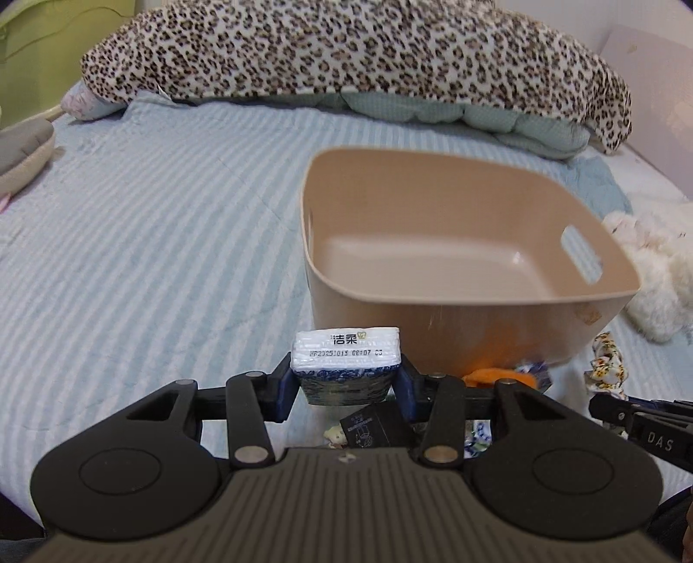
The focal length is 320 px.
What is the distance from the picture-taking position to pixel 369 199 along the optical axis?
33.9cm

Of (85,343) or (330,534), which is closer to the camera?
(330,534)

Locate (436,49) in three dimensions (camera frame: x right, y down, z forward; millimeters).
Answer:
(191, -502, 543)

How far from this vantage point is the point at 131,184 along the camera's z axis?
0.397 m

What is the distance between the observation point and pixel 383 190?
1.095 ft

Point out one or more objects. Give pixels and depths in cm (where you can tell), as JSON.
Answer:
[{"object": "tan plastic bin", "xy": [471, 299]}, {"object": "leopard-print blanket", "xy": [346, 56], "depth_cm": 58.0}, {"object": "grey cushion", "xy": [21, 152]}, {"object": "white tissue pack", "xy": [345, 354], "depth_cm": 12.7}, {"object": "teal quilt", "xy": [476, 113], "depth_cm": 68.8}]

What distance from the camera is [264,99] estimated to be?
666 mm

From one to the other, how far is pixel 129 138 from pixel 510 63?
85.0 cm

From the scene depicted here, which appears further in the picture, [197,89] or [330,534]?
[197,89]

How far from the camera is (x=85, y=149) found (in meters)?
0.454

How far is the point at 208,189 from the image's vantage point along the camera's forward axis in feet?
1.321

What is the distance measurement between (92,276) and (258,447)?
0.343 metres

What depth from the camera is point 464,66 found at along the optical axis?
56.0cm

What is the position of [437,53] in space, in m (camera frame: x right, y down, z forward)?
(0.193, -0.495, 0.549)

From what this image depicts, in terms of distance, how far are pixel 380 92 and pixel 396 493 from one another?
75.1 centimetres

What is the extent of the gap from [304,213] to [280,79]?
0.585 meters

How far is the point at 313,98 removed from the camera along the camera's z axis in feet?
2.175
